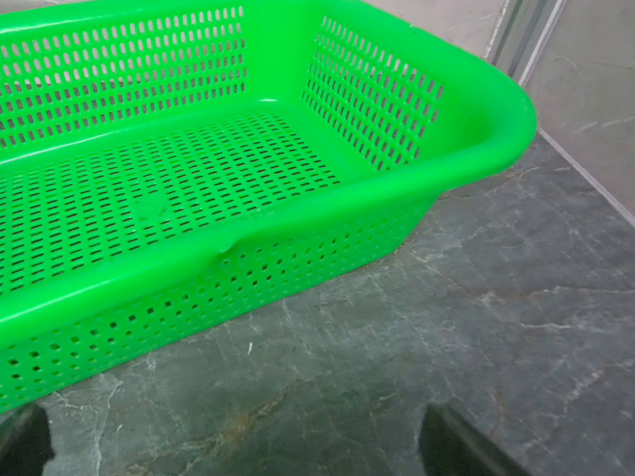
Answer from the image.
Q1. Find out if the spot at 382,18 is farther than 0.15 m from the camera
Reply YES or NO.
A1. YES

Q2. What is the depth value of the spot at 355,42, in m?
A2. about 0.266 m

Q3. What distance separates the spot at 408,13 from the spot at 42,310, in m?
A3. about 0.442 m

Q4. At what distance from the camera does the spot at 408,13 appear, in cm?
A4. about 42.2 cm

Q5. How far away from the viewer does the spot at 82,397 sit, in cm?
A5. about 16.9 cm

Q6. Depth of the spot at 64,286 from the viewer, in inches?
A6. about 4.1 in

